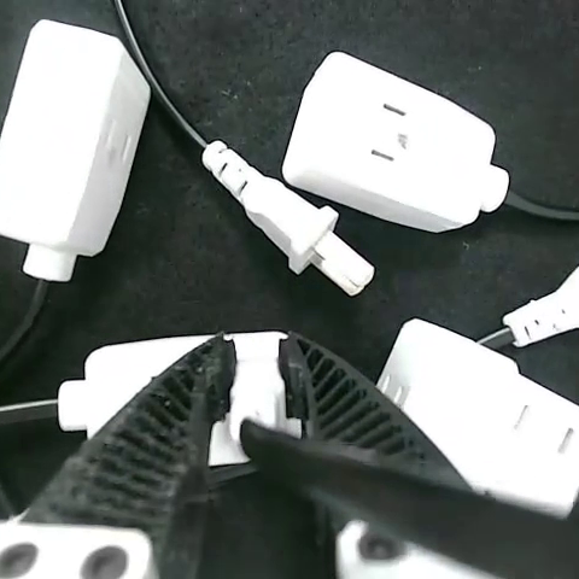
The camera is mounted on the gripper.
If the items were listed from top to bottom as they appear in the image, would the white corded block @ (521,443) come after the plug @ (81,93)?
A. yes
B. no
A
If the picture were rotated 270 degrees clockwise, would the plug @ (81,93) appear above or below the white corded block @ (521,443)?
A. below
B. above
A
If a printed copy of the photo were rotated by 180 degrees twice, where would the white corded block @ (521,443) be, left or right?
A. left
B. right
B
